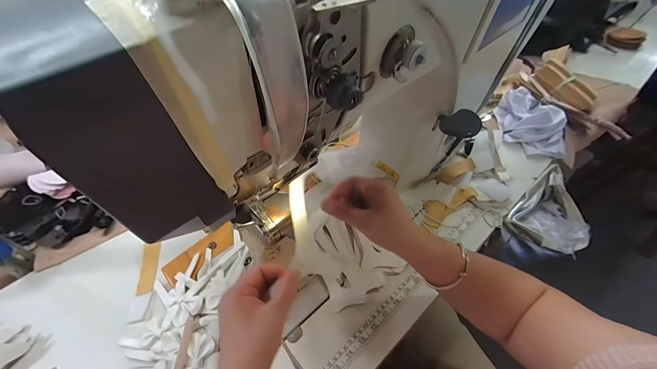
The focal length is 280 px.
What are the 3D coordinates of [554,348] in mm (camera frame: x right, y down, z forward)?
(237, 173, 300)

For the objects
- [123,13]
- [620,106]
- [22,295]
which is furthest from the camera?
[620,106]

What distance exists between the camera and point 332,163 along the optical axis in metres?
0.550

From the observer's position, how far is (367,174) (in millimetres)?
525

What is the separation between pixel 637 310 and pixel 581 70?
2.894ft

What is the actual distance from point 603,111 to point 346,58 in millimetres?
770

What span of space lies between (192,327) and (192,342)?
0.064 feet

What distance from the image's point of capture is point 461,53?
0.301 m

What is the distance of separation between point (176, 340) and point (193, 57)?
0.416 meters

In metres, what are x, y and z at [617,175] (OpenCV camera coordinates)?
(1.121, -0.034, 1.107)

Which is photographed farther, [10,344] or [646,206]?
[646,206]

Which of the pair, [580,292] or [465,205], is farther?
[580,292]

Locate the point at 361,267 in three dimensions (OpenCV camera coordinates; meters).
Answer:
(0.055, 0.137, 0.469)

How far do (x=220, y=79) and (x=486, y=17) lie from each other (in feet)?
0.876

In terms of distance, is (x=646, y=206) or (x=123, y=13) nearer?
(x=123, y=13)

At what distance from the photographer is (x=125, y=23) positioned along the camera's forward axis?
4.54 inches

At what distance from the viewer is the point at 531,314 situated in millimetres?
318

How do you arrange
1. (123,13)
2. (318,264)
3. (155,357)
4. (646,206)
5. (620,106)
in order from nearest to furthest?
(123,13)
(318,264)
(155,357)
(620,106)
(646,206)

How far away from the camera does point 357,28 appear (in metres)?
0.181

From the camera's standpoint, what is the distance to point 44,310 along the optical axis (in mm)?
473

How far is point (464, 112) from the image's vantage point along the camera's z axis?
398 mm

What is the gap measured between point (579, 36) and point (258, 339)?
1.131m

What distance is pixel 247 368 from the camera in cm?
24.8
